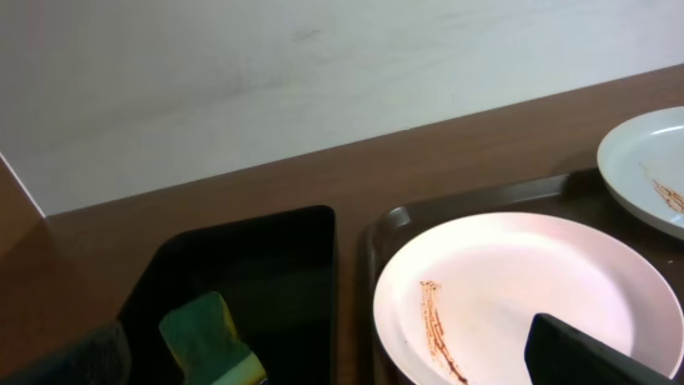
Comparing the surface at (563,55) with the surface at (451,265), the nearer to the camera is the surface at (451,265).
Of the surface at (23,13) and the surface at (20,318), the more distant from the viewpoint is the surface at (23,13).
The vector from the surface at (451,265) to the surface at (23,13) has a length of 65 cm.
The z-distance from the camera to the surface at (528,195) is 39 cm.
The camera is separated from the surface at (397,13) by 54 cm.
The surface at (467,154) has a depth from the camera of 51 cm.
